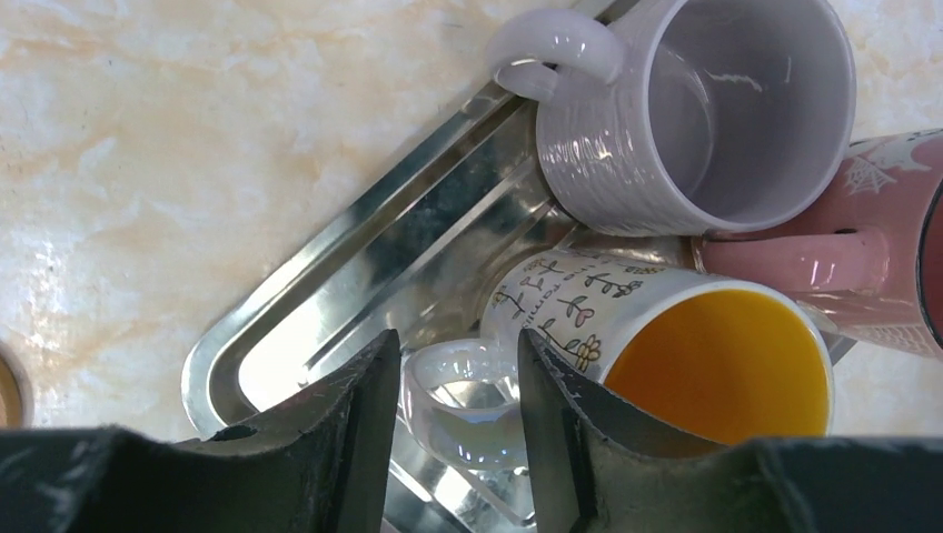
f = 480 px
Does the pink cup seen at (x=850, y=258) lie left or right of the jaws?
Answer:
Right.
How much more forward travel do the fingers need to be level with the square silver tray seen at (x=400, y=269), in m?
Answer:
About 0.07 meters.
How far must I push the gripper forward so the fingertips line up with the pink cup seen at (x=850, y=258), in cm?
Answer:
About 2 centimeters.
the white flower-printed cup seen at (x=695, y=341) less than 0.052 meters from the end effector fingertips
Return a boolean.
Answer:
False
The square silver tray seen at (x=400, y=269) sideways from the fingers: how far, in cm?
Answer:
Left by 3 centimeters.
